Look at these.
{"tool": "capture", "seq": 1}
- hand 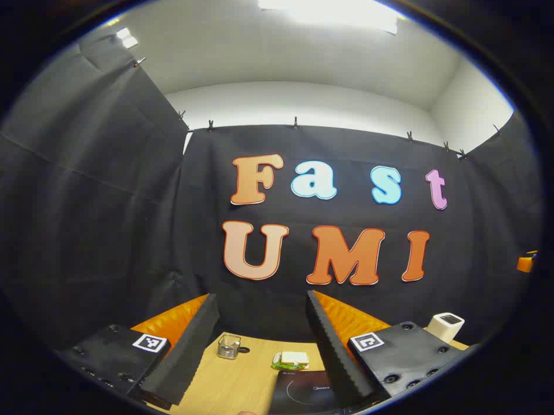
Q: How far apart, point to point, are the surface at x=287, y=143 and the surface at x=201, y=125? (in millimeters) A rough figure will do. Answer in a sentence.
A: I'd say 851mm.
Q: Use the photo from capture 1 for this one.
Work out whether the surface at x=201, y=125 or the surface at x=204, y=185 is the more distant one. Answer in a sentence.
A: My answer is the surface at x=201, y=125.
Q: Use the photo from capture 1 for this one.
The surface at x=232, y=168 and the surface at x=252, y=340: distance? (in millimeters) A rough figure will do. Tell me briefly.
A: About 1029mm.
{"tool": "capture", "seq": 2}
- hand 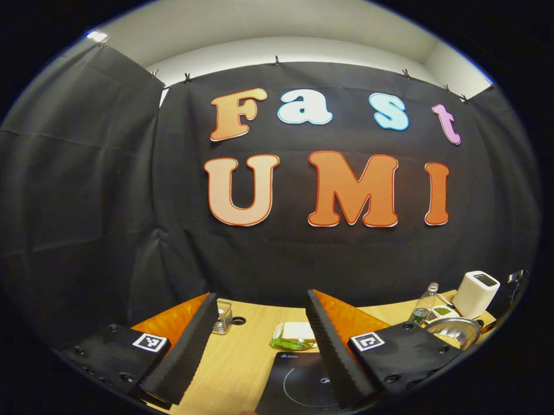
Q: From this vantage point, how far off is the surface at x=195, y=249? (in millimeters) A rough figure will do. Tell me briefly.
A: 780mm, roughly.
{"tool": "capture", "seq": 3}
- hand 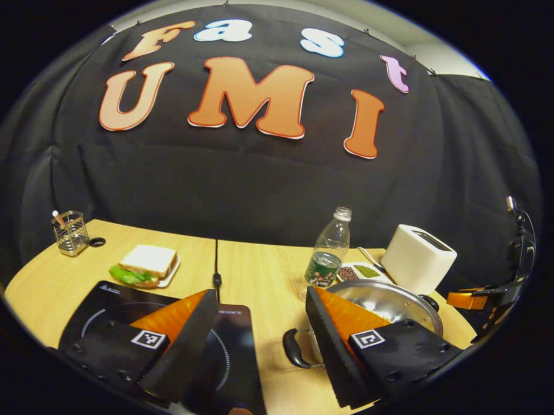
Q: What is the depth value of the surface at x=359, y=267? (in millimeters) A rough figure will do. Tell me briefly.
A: Depth: 464mm.
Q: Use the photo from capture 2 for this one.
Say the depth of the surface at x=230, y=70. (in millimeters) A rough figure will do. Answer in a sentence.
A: I'd say 796mm.
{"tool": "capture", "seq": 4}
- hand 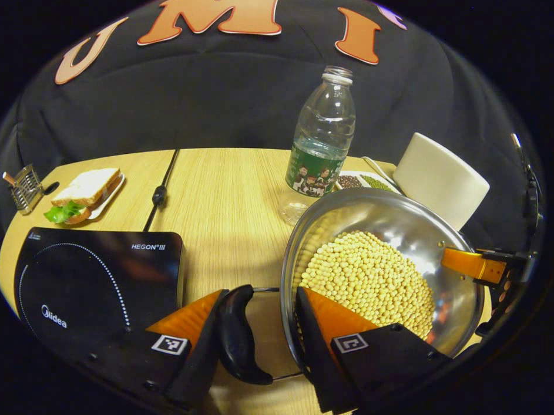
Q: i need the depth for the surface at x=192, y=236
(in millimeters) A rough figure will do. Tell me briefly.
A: 200mm.
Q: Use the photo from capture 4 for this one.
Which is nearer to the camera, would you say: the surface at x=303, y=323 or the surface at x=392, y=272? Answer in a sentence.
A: The surface at x=303, y=323 is nearer.
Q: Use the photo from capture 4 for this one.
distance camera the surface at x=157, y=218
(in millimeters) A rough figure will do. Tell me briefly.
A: Depth: 215mm.
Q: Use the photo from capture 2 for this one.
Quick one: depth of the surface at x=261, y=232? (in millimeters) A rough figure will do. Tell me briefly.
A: Around 702mm.
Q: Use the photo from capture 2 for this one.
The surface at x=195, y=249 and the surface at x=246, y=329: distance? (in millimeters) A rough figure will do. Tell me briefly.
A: 470mm or so.
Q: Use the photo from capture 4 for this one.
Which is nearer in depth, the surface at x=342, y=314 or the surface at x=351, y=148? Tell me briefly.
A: The surface at x=342, y=314, I think.
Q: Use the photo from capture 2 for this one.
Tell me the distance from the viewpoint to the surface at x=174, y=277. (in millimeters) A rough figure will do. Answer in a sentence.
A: It's roughly 724mm from the lens.
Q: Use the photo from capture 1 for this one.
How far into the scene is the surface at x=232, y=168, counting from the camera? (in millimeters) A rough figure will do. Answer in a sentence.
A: It's roughly 1031mm from the lens.
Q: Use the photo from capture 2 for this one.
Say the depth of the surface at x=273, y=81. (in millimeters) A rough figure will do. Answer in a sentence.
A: It's about 740mm away.
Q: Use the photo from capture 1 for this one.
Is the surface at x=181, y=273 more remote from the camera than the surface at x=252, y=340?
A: Yes
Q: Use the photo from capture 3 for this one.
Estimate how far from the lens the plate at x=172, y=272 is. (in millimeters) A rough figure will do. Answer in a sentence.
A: I'd say 338mm.
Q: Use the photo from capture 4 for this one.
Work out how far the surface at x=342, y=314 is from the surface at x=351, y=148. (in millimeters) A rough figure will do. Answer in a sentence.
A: My estimate is 547mm.
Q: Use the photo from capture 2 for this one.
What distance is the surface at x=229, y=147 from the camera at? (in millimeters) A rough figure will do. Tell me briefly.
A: Estimated at 747mm.
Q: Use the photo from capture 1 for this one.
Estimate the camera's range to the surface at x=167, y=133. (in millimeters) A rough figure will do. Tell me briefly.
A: 866mm or so.
